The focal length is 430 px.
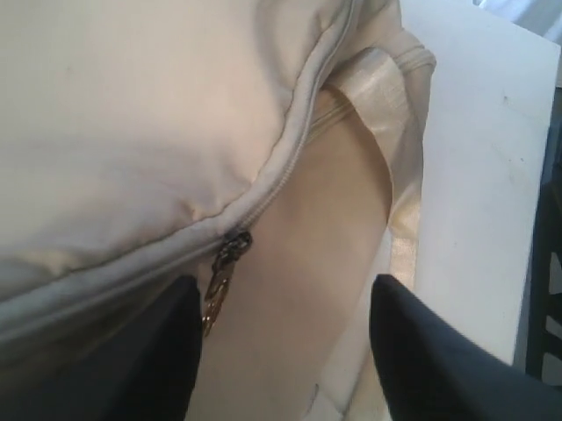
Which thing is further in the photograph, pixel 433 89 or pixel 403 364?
pixel 433 89

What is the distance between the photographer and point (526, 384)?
2.72 inches

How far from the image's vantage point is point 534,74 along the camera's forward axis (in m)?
0.529

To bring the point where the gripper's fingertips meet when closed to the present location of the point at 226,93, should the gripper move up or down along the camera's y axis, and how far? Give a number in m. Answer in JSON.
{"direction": "up", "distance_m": 0.068}

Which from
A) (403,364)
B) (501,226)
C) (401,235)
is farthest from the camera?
(501,226)

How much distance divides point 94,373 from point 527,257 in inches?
14.29

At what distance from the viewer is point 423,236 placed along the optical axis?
333 mm

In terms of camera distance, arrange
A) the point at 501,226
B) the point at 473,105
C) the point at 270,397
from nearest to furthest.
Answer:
the point at 270,397 → the point at 501,226 → the point at 473,105

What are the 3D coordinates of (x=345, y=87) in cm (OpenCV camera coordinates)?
(3.4, -5.4, 22.6)

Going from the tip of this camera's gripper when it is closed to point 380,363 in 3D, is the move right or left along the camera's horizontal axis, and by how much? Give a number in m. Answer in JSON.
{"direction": "right", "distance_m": 0.023}

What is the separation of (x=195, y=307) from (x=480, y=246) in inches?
11.70

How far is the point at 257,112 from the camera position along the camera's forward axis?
0.157 metres

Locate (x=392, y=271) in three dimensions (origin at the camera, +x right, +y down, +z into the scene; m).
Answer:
(0.073, 0.052, 0.280)

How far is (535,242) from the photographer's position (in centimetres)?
42.5

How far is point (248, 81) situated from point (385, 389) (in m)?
0.112

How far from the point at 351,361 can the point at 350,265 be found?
0.057 m

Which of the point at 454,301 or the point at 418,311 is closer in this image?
the point at 418,311

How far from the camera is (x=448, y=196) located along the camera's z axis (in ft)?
1.206

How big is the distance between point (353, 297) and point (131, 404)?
19.3 centimetres

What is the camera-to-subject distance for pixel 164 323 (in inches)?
3.50

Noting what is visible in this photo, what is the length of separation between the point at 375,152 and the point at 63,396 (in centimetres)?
20.7

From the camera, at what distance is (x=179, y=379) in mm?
97

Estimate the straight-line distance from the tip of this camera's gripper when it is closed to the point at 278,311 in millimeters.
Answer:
99

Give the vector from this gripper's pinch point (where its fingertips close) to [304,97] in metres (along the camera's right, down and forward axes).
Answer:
(0.008, -0.068, 0.046)

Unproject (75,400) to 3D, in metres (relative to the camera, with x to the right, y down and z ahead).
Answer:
(-0.030, 0.030, 0.063)

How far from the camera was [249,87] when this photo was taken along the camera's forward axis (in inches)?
6.34

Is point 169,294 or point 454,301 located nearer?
point 169,294
